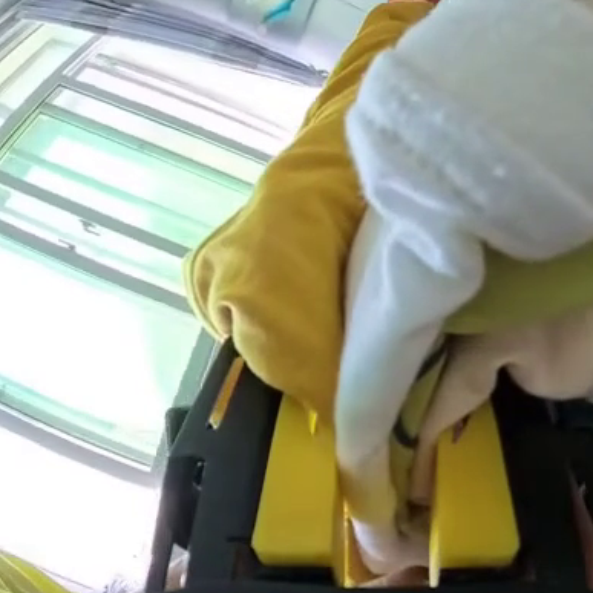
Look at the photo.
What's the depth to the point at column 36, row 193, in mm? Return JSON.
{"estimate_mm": 1598}
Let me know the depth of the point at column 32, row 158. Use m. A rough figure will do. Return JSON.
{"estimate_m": 1.67}
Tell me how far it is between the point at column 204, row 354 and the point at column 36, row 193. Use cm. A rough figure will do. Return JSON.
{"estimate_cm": 96}
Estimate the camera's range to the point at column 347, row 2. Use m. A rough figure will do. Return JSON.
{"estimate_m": 1.64}
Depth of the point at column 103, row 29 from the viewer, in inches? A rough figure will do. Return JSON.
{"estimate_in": 72}
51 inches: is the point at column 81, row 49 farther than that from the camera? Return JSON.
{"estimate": true}
